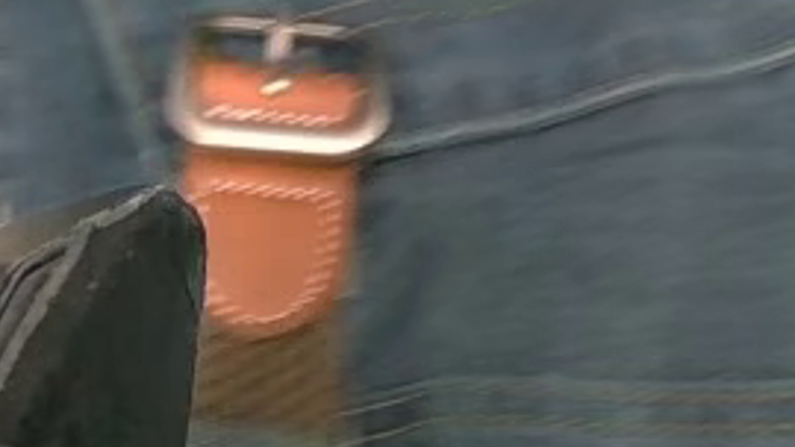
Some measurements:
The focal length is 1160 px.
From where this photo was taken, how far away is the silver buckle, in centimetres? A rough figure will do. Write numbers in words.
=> Twenty-three centimetres.
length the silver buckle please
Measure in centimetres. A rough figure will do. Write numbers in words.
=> Four centimetres.
